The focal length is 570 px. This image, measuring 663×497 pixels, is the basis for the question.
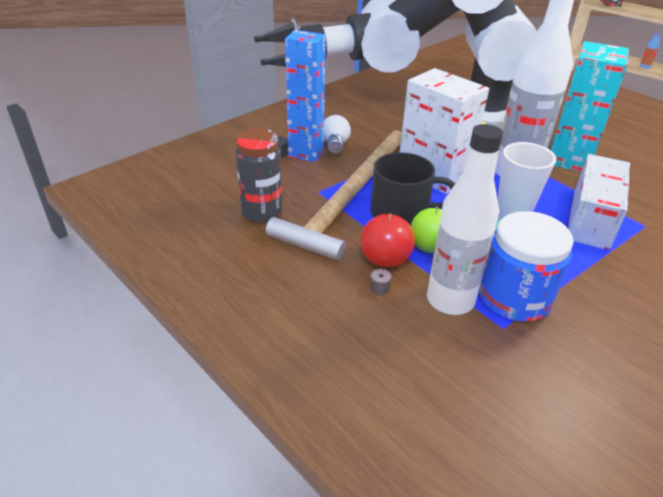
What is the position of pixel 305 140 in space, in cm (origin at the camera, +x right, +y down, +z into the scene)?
(-4.2, -17.7, 93.6)

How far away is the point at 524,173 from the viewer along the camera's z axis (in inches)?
30.33

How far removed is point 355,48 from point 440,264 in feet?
1.719

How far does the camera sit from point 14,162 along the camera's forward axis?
100.43 inches

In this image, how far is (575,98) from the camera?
88.6cm

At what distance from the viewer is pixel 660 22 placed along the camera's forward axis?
226.6cm

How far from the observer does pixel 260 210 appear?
802 mm

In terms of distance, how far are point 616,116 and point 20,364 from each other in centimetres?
169.6

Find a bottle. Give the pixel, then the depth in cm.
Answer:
(467, 227), 60.9 cm

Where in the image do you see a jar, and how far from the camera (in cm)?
(259, 174), 76.5 cm

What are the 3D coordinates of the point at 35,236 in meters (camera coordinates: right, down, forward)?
(-1.122, -0.045, 2.152)

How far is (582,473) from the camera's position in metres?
0.539

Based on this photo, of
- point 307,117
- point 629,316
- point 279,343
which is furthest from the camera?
point 307,117

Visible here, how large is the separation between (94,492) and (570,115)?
1.349 metres

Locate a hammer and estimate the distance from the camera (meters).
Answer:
(331,209), 0.813 meters

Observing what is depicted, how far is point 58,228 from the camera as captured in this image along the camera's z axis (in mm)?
2114

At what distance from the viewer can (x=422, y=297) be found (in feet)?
2.343

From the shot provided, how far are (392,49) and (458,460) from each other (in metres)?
0.720

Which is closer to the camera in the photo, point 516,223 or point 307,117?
point 516,223
